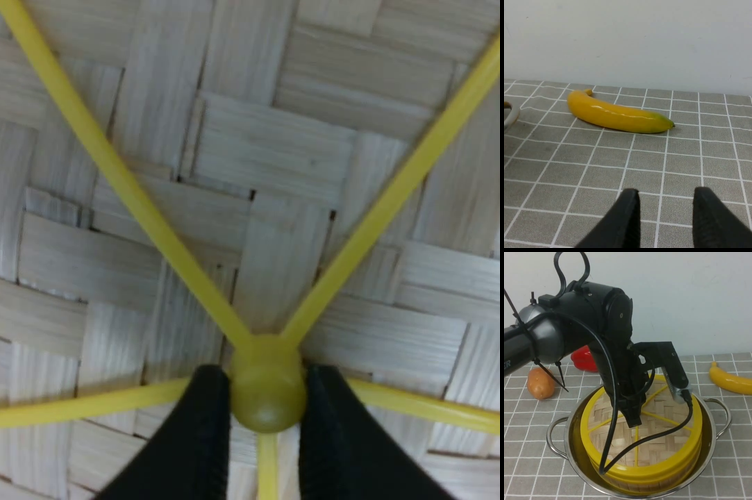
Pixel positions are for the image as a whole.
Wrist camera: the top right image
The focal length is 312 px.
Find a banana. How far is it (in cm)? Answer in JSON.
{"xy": [617, 115], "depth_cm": 44.0}
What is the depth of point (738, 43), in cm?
52.4
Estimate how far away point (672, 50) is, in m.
0.542
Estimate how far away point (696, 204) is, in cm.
10.6
